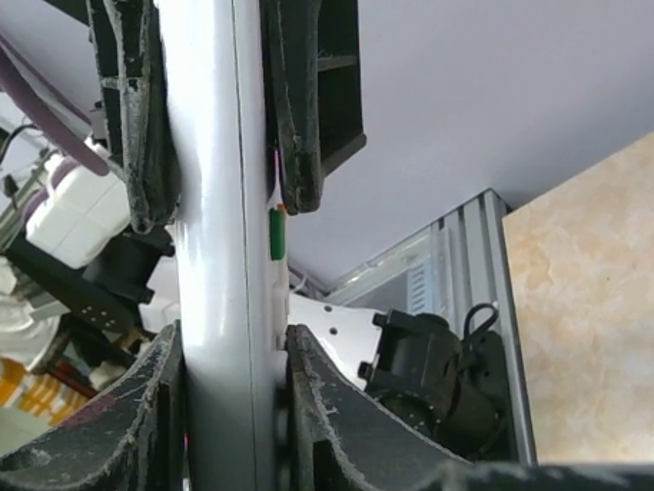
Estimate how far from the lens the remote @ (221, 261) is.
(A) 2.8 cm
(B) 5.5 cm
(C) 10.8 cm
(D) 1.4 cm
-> C
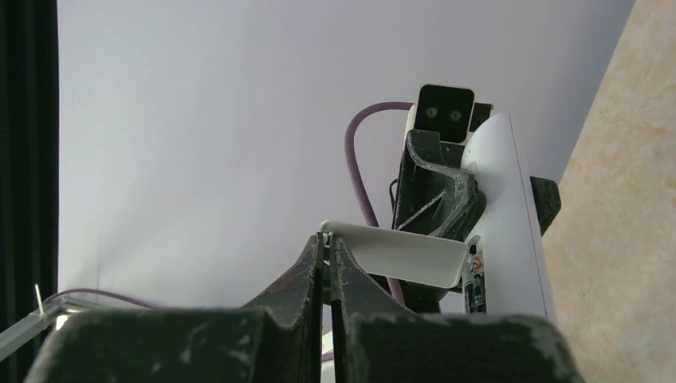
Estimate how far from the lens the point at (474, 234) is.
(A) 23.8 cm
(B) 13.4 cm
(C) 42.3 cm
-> B
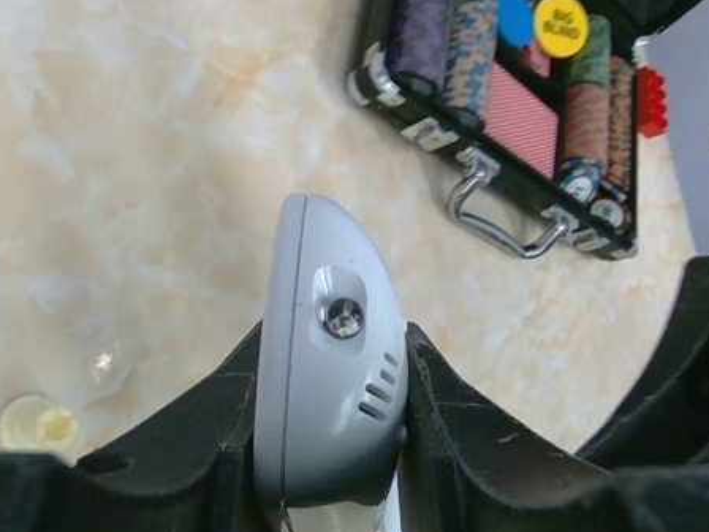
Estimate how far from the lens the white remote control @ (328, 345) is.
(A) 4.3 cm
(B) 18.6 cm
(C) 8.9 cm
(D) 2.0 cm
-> C
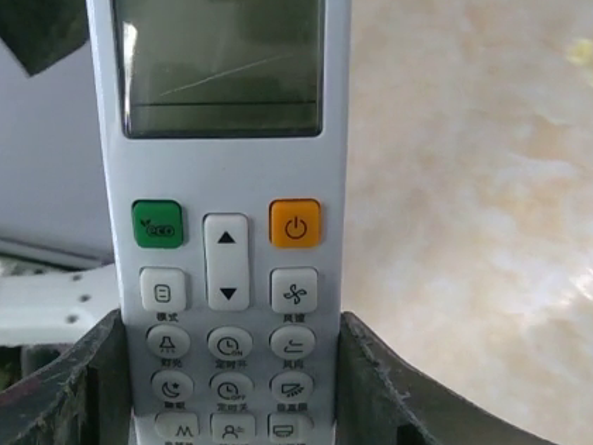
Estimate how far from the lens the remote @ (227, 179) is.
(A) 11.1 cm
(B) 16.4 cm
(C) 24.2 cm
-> A
